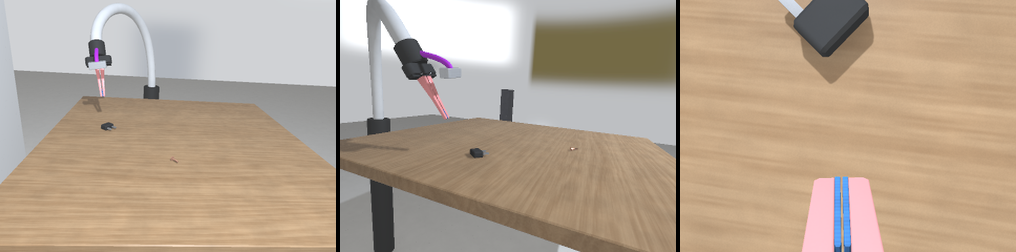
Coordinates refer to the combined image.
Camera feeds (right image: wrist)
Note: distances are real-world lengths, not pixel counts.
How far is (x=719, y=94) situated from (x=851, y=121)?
0.086m

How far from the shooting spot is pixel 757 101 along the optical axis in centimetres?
20.3

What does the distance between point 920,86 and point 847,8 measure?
6.0 cm

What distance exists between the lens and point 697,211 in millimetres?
208

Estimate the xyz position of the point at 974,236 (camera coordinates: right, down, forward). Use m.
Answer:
(0.072, 0.063, 0.190)

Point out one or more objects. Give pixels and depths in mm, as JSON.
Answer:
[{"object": "charger", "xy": [827, 12], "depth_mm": 181}]

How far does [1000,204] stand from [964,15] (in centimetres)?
10.8

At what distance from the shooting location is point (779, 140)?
0.662 feet

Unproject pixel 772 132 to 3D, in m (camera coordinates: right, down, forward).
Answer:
(-0.047, 0.004, 0.202)

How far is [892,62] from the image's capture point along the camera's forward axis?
0.195 m

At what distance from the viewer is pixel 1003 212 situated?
0.618 feet

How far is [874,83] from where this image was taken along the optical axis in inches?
7.71

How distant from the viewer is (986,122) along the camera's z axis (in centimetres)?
18.9

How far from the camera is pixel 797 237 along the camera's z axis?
7.90 inches
